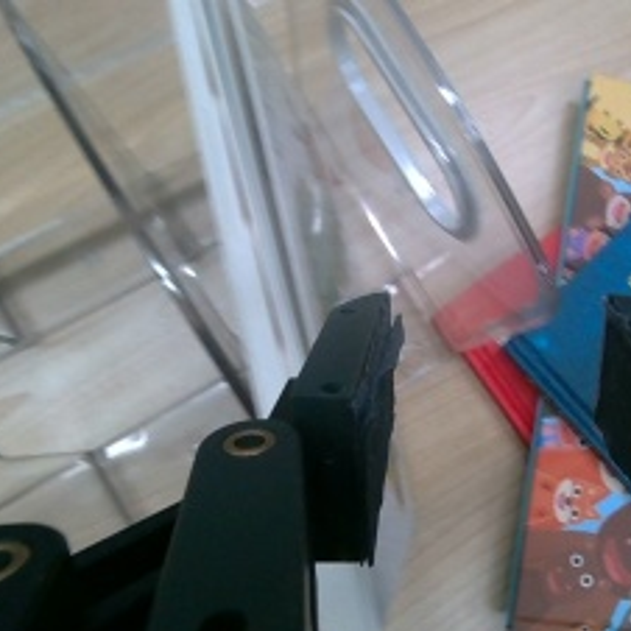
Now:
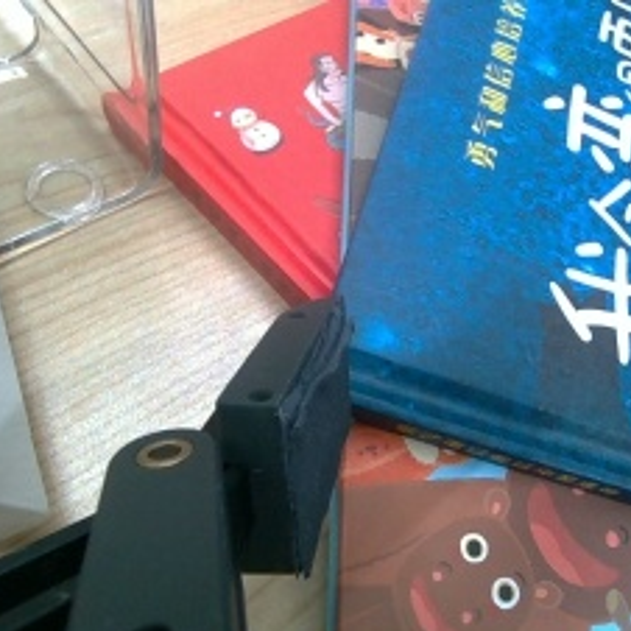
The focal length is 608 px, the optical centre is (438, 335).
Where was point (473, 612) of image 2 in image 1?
[571, 587]
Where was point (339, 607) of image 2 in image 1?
[520, 575]
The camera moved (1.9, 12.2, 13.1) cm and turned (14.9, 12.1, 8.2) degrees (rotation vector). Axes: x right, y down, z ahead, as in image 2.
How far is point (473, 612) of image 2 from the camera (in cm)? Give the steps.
In image 1: (571, 587)
Lens distortion: small
Corrected for the turn = (571, 587) rotated by (-14.9, -12.1, -8.2) degrees = (501, 771)
Shift in y = 771 − 612 = 159 px
Pixels from centre = 771 − 335 = 436 px
Depth = (focal length × move down − pixels from centre × move ahead) / shift = (608 × 12.2 − 436 × 13.1) / 159 = (7417.6 − 5711.6) / 159 = 1706 / 159 = 10.7 cm
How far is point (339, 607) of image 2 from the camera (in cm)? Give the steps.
In image 1: (520, 575)
Lens distortion: small
Corrected for the turn = (520, 575) rotated by (-14.9, -12.1, -8.2) degrees = (444, 771)
Shift in y = 771 − 607 = 164 px
Pixels from centre = 771 − 335 = 436 px
Depth = (focal length × move down − pixels from centre × move ahead) / shift = (608 × 12.2 − 436 × 13.1) / 164 = (7417.6 − 5711.6) / 164 = 1706 / 164 = 10.4 cm
